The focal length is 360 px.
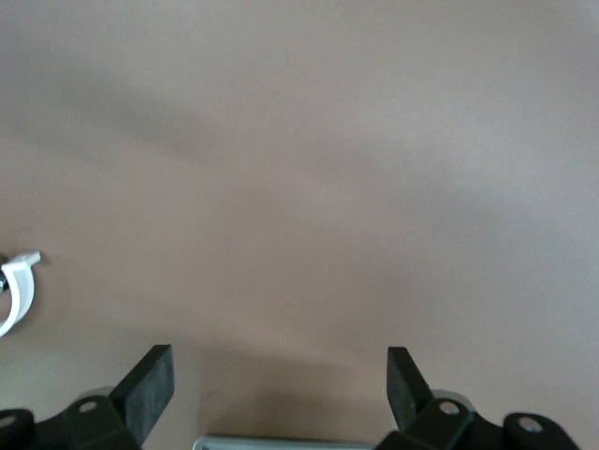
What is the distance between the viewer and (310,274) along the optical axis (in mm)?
422

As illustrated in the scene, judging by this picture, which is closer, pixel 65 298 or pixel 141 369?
pixel 141 369

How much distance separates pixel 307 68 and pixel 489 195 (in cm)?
23.7

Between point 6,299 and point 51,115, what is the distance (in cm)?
22.4

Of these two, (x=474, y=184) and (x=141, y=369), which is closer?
(x=141, y=369)

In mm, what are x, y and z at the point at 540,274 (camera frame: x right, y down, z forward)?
(291, 55, 439)

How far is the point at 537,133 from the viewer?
0.371 metres

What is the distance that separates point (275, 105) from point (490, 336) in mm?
397

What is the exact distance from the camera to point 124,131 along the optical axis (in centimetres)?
34.8

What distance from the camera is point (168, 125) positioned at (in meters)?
0.348

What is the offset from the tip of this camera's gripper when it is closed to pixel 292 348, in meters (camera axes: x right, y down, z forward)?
(-0.002, 0.090, 0.298)

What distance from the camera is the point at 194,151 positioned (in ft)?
1.179

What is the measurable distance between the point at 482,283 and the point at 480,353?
0.113 metres

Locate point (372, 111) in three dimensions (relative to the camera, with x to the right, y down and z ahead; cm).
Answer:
(6.8, -11.5, 35.3)

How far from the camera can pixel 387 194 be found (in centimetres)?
38.8

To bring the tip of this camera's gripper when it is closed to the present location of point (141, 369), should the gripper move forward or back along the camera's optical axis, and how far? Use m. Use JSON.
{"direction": "back", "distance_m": 0.038}

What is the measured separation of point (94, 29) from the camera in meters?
0.314

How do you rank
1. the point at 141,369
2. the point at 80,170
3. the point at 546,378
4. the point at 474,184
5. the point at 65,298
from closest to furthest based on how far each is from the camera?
the point at 141,369 → the point at 80,170 → the point at 474,184 → the point at 65,298 → the point at 546,378

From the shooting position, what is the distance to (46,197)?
36.9 cm

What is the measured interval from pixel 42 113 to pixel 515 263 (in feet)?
1.738

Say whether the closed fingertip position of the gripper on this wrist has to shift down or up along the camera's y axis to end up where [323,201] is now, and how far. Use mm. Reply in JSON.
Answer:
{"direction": "up", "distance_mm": 92}

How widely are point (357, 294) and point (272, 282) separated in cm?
10.2

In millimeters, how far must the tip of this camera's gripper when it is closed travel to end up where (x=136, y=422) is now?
63

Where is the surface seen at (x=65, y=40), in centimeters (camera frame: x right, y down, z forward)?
(-20.8, -16.5, 31.6)

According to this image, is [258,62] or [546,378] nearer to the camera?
[258,62]

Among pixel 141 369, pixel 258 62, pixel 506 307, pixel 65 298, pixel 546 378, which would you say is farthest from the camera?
pixel 546 378

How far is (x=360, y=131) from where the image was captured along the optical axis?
0.361m
